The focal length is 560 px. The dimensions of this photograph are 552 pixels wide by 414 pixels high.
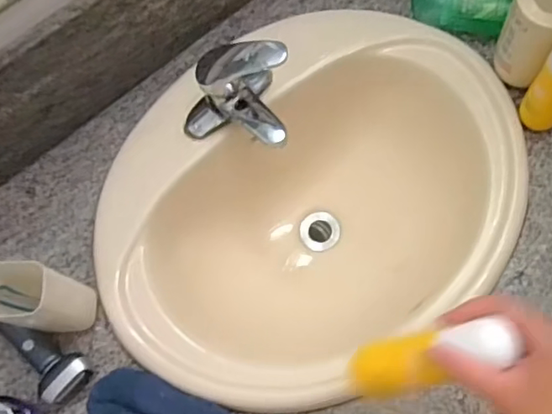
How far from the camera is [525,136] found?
25.50 inches

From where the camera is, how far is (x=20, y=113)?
663 mm

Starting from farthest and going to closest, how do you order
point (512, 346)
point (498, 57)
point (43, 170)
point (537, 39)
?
point (43, 170)
point (498, 57)
point (537, 39)
point (512, 346)

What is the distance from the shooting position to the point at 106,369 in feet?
2.070

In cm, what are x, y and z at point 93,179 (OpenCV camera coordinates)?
(-22.0, -3.2, 71.1)

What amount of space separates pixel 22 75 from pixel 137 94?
148mm

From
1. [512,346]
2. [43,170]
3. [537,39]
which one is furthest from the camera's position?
[43,170]

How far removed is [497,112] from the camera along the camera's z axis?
25.72 inches

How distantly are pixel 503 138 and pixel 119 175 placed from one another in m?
0.461

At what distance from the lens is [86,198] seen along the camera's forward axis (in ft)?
2.311

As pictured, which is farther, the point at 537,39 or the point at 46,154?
the point at 46,154

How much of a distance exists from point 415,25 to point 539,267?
0.344m

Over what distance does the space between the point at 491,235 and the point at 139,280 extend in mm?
408

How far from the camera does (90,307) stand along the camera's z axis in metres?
0.638

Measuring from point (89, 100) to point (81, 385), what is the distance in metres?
0.342

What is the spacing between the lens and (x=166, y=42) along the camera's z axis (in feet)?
2.401

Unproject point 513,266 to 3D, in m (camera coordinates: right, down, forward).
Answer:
(0.269, 0.068, 0.600)

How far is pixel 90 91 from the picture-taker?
0.712 metres

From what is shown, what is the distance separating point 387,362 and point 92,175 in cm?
45.6

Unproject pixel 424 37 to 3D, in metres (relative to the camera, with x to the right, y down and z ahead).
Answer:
(0.191, -0.214, 0.704)

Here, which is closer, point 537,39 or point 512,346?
point 512,346

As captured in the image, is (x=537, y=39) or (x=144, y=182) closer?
(x=537, y=39)

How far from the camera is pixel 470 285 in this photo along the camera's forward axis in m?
0.595
